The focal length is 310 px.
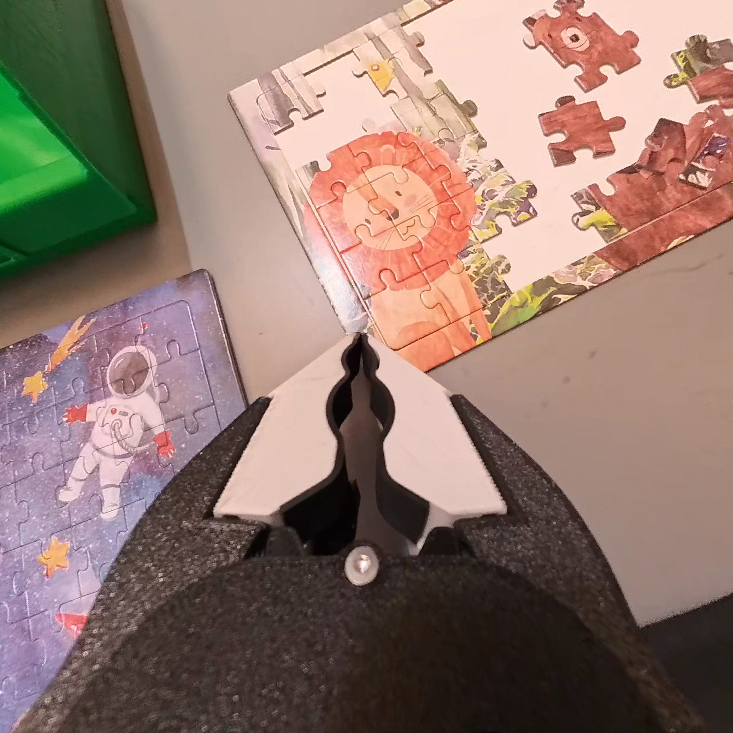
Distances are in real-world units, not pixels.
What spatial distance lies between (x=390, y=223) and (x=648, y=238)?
127 millimetres

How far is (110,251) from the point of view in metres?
0.183

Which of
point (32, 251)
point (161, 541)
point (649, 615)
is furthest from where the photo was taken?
point (32, 251)

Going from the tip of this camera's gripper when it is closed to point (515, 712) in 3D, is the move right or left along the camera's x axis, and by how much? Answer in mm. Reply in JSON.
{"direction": "right", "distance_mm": 18}

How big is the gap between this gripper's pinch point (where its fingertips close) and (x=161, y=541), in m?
0.113

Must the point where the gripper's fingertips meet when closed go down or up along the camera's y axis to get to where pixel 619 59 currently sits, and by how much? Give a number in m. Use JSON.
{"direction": "up", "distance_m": 0.158}

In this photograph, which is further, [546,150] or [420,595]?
[546,150]

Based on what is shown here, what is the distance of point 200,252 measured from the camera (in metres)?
0.177

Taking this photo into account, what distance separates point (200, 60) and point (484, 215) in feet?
0.714

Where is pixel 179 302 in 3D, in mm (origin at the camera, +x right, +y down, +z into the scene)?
(-102, -35, 167)

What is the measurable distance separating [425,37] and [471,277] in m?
0.162

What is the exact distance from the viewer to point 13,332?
0.178m

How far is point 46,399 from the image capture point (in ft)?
0.534

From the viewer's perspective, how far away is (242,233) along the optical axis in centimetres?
17.6

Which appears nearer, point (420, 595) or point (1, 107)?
point (420, 595)

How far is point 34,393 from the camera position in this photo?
0.540ft

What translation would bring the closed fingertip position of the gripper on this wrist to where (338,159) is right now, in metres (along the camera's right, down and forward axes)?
(-0.017, -0.107, 0.027)

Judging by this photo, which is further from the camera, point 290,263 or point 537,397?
point 290,263

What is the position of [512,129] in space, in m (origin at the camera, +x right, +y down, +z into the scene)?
(0.082, -0.132, 0.172)

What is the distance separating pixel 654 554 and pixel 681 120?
21.6cm

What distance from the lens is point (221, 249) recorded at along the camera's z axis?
176 millimetres

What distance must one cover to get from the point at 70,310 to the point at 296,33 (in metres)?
0.225

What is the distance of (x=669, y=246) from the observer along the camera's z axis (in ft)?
0.491

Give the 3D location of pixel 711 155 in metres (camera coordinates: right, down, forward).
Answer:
(0.176, -0.108, 0.157)

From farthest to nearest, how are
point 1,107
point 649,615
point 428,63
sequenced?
point 1,107 → point 428,63 → point 649,615

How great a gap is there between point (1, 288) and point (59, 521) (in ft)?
0.478

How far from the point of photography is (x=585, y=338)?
146 mm
